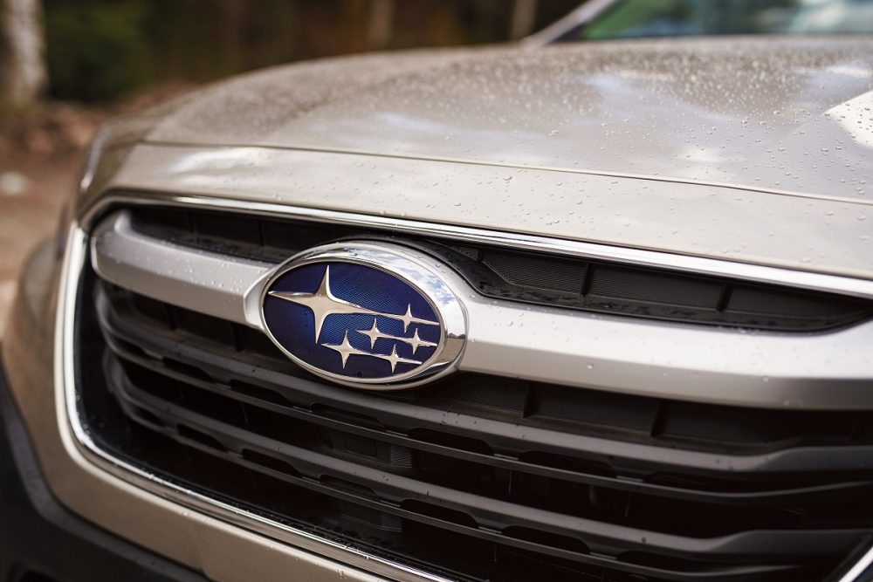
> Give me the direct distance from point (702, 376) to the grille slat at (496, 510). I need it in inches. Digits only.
7.2
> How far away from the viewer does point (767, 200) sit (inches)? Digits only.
30.6
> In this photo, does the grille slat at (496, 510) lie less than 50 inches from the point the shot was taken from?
Yes.
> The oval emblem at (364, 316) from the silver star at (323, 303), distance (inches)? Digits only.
1.3
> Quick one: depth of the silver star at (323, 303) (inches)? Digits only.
33.5
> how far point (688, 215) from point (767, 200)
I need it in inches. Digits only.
2.0
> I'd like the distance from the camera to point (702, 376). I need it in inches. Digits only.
29.6
